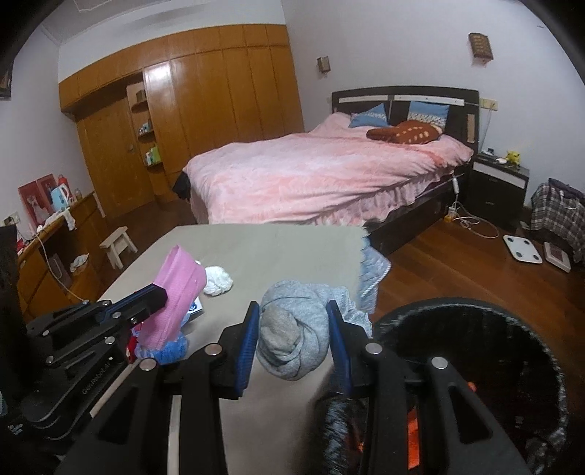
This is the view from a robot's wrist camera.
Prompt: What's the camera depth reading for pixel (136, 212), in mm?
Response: approx. 2914mm

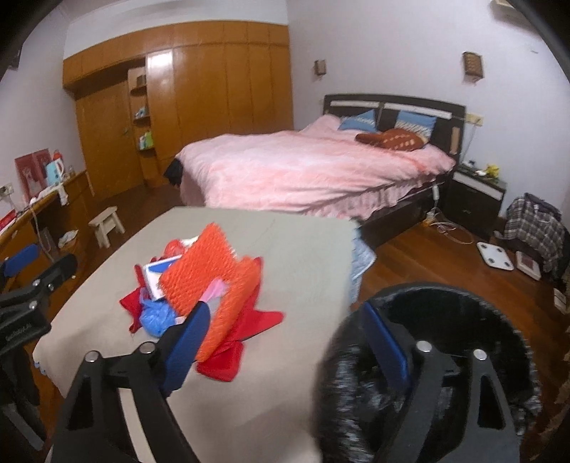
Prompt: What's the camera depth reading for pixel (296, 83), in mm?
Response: approx. 2975mm

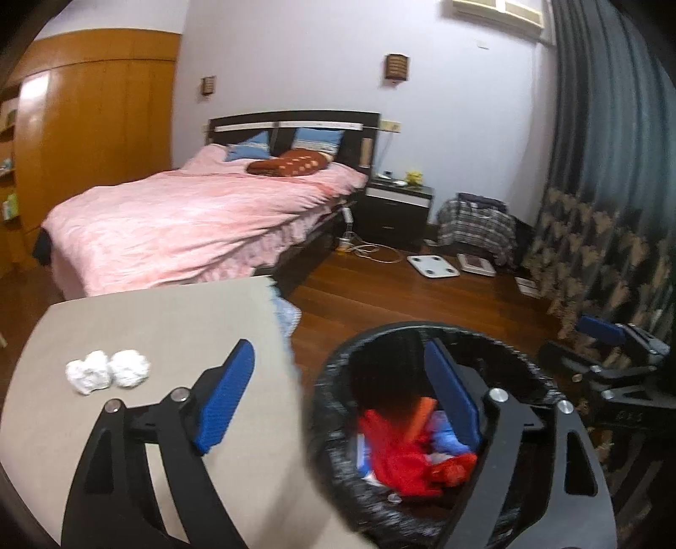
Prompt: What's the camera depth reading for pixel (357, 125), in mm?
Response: approx. 1909mm

